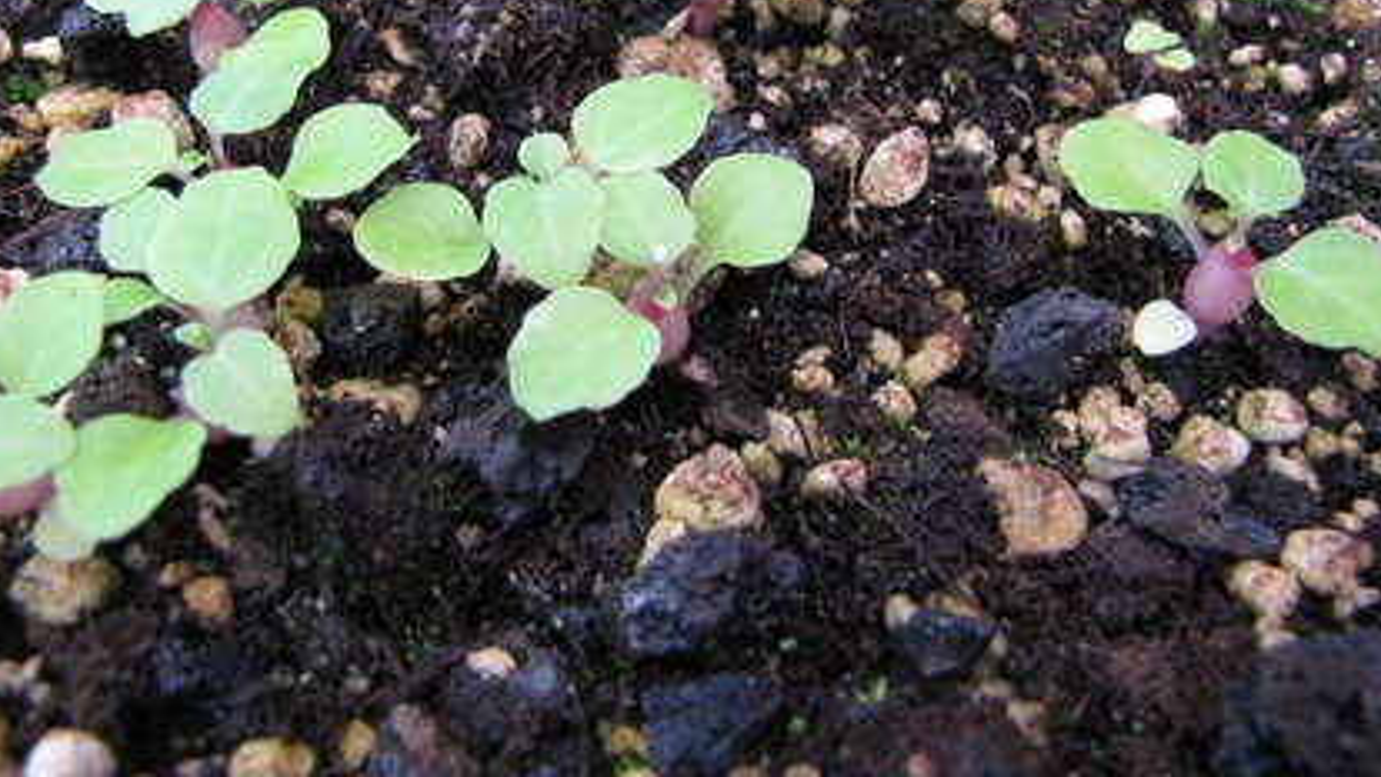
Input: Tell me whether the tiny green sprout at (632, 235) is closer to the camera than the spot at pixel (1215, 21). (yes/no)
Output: Yes.
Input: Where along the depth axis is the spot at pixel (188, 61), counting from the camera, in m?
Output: About 0.16 m.
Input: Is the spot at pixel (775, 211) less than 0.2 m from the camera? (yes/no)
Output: Yes.
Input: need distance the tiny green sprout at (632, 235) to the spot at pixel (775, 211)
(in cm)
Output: About 1 cm.
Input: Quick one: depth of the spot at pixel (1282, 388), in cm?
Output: About 15 cm.
